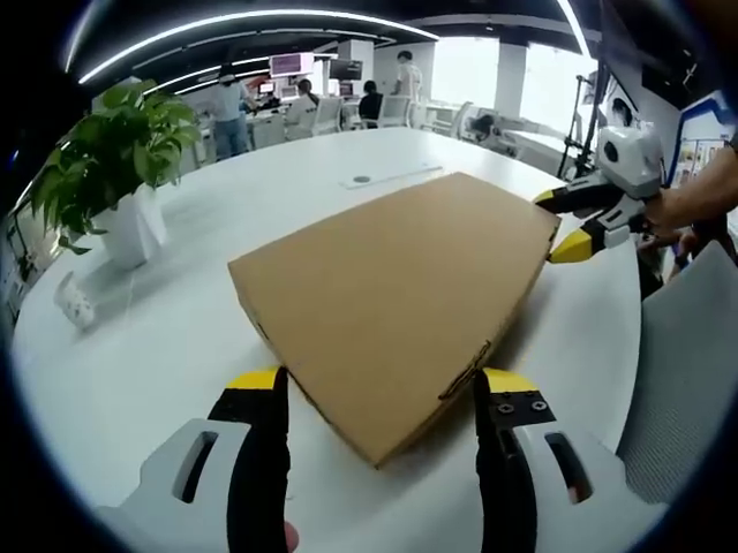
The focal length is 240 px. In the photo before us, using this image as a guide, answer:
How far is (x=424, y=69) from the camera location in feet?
14.24

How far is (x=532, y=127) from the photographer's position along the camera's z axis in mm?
3374

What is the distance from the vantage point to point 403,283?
138mm

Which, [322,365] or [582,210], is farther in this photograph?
[582,210]

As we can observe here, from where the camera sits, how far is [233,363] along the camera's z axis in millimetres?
184

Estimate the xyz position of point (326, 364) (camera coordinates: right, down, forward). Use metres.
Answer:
(-0.023, 0.043, 0.100)

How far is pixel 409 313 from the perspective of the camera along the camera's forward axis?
123mm

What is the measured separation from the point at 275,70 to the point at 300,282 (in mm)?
3430

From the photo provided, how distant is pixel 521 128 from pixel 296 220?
4.95 m

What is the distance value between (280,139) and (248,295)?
312.4 centimetres

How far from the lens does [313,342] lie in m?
0.11

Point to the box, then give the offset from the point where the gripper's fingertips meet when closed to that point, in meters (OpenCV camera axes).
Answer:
[392,305], offset (0.009, -0.030, 0.002)

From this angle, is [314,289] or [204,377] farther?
[204,377]

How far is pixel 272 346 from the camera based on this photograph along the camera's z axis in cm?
10.7

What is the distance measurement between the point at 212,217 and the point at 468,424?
0.51 metres

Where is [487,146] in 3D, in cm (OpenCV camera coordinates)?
(195.6, -218.4, 376.0)

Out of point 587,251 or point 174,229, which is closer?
point 587,251

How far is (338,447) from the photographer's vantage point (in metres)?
0.14

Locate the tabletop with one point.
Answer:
(173,346)
